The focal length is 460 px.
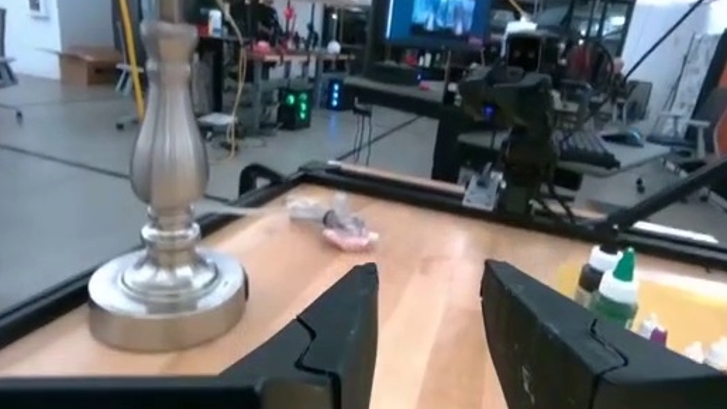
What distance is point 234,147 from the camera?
4244mm

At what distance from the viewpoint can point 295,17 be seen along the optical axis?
202.75 inches

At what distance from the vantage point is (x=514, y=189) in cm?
71.3

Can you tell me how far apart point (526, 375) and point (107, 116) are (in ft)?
17.726

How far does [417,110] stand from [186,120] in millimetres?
906

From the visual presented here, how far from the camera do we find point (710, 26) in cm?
469.0

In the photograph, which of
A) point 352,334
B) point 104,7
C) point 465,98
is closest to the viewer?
point 352,334

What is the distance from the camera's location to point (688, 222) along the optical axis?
315.9cm

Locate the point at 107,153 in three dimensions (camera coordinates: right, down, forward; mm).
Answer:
(-1947, -394, 3539)

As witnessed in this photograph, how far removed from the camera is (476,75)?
21.60 inches

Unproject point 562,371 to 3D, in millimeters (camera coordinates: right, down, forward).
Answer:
(29, 25, 66)

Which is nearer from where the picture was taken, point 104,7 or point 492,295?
point 492,295

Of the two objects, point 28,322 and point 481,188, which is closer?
point 28,322

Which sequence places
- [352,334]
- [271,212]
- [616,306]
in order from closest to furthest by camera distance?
[352,334], [616,306], [271,212]

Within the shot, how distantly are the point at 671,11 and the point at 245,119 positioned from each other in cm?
447.0

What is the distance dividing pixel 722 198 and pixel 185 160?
4.547 metres

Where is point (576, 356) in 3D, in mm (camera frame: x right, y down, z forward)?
(29, 21, 62)

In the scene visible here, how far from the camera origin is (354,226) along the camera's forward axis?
1.934ft

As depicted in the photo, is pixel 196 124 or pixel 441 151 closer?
pixel 196 124

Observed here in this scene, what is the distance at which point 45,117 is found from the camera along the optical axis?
14.236ft

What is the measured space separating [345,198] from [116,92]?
18.655 ft

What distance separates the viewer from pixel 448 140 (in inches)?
45.17

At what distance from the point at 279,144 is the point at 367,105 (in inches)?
126.83
